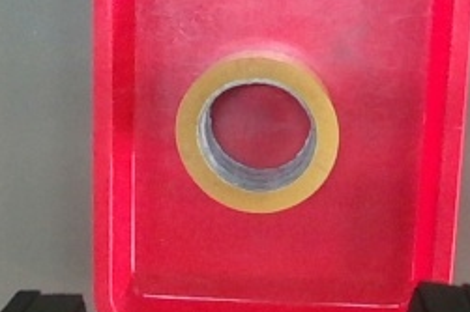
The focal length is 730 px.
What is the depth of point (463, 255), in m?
0.56
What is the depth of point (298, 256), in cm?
56.6
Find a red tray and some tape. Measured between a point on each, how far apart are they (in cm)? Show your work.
Red tray: pixel (281, 38), depth ≈ 53.9 cm
Tape: pixel (261, 191), depth ≈ 51.0 cm
Offset across the image ≈ 11.0 cm
Depth offset = 53.9 - 51.0 = 2.9 cm
Total distance = sqrt(offset across the image^2 + depth offset^2) = sqrt(11.0^2 + 2.9^2) = 11.4 cm
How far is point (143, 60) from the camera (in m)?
0.54
